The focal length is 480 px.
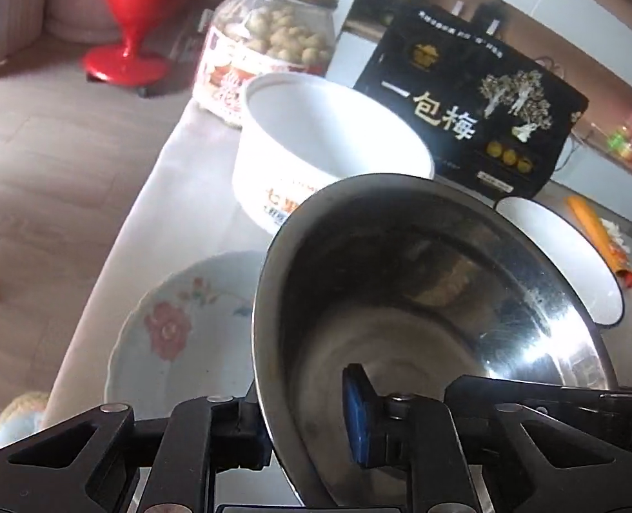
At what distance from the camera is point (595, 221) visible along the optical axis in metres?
0.599

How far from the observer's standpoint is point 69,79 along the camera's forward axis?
3.612ft

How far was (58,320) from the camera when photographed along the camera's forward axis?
654 millimetres

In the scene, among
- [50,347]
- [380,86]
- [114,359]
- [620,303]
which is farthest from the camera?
[50,347]

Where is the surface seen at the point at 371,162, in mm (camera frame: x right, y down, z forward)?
(46, -78, 393)

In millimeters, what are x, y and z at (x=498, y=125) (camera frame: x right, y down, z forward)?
(197, -142, 483)

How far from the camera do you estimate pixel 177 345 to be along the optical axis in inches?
8.99

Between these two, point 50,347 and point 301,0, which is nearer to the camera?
point 301,0

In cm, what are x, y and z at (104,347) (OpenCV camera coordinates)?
(-11.0, 4.7, 23.1)

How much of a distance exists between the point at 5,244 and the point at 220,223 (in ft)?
1.938

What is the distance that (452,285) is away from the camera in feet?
0.657

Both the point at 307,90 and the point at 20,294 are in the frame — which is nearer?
the point at 307,90

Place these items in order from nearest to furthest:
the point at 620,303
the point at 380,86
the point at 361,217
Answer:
the point at 361,217 → the point at 620,303 → the point at 380,86

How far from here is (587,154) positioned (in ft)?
5.914

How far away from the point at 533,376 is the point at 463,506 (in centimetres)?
15.9

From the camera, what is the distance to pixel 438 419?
88 millimetres

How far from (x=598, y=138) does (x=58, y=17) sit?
2.183 m

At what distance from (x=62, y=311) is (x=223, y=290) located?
54.1 centimetres

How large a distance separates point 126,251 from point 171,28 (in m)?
1.287

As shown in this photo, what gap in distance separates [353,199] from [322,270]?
26 millimetres

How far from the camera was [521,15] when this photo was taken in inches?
66.70

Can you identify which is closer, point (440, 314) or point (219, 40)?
point (440, 314)

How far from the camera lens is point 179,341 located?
0.230 meters
